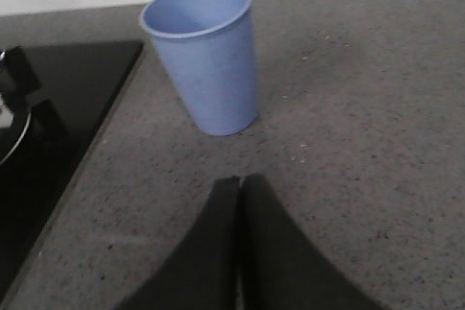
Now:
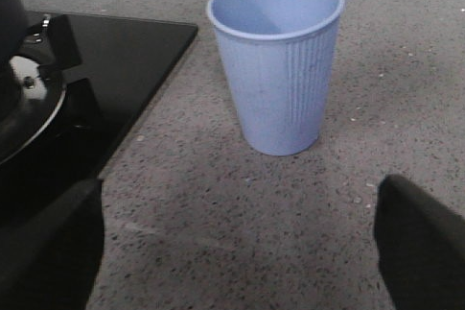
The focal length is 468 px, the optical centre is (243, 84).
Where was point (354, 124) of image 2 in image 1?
[286, 100]
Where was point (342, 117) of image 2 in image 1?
[276, 96]
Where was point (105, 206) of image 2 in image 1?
[82, 201]
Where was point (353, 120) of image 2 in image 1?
[285, 97]
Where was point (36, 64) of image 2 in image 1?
[0, 94]
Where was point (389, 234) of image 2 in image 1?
on the gripper
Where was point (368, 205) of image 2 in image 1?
[302, 161]
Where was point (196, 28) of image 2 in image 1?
[141, 43]
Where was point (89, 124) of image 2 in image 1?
[57, 137]
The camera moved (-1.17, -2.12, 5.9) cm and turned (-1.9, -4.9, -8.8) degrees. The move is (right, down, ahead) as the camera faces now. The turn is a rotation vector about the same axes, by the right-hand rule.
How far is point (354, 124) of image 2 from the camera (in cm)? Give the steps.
Match in image 1: (286, 100)
Lens distortion: small
Corrected for the turn = (286, 100) rotated by (1.9, 4.9, 8.8) degrees = (325, 94)
Shift in y = 94 − 124 = -30 px
Pixels from centre = 94 − 84 = 10 px
Depth = (focal length × move down − pixels from centre × move ahead) / shift = (468 × (-2.12) − 10 × 5.9) / (-30) = (-992.16 − 59) / (-30) = -1051.16 / (-30) = 35.0 cm
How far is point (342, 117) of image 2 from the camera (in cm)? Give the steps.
Match in image 1: (276, 96)
Lens distortion: small
Corrected for the turn = (276, 96) rotated by (1.9, 4.9, 8.8) degrees = (315, 89)
Shift in y = 89 − 117 = -28 px
Pixels from centre = 89 − 84 = 5 px
Depth = (focal length × move down − pixels from centre × move ahead) / shift = (468 × (-2.12) − 5 × 5.9) / (-28) = (-992.16 − 29.5) / (-28) = -1021.66 / (-28) = 36.5 cm
